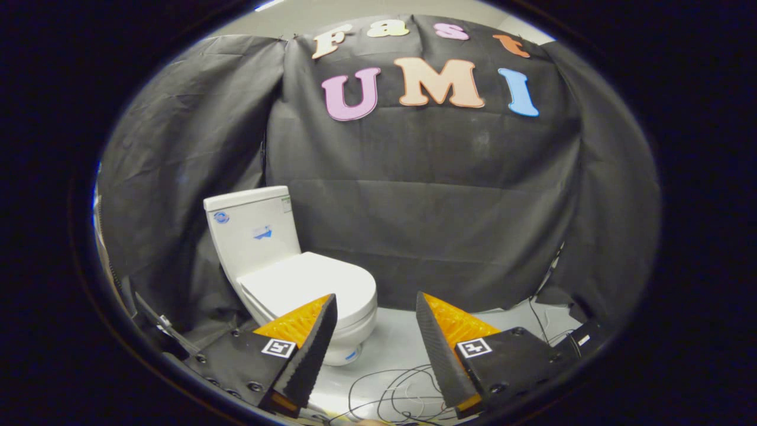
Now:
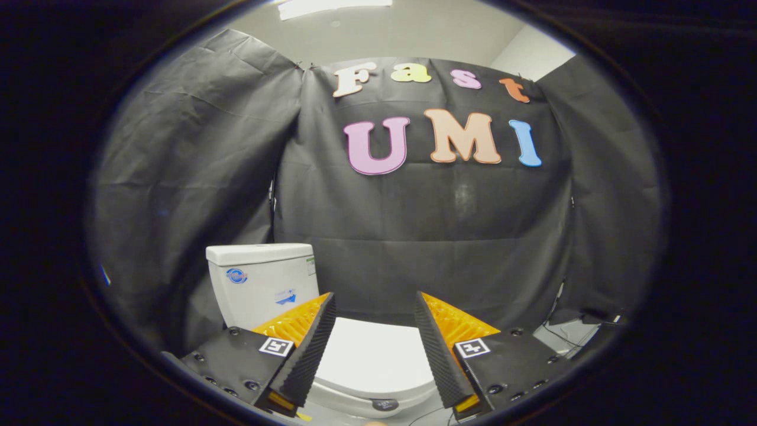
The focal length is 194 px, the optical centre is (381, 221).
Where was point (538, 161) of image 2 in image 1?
[534, 111]
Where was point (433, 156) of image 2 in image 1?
[402, 99]
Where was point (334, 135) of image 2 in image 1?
[314, 90]
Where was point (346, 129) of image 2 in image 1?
[323, 84]
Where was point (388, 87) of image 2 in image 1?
[363, 44]
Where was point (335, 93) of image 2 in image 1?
[313, 55]
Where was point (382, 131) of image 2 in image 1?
[355, 81]
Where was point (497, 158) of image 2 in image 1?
[479, 103]
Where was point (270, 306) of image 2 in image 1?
[249, 240]
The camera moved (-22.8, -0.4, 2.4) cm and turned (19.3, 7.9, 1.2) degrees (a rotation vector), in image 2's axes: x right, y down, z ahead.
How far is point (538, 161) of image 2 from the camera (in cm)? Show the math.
In image 1: (534, 111)
Lens distortion: too large to triangulate
Depth ≈ 67.8 cm
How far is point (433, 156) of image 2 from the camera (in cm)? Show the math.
In image 1: (402, 99)
Lens distortion: too large to triangulate
Depth ≈ 73.9 cm
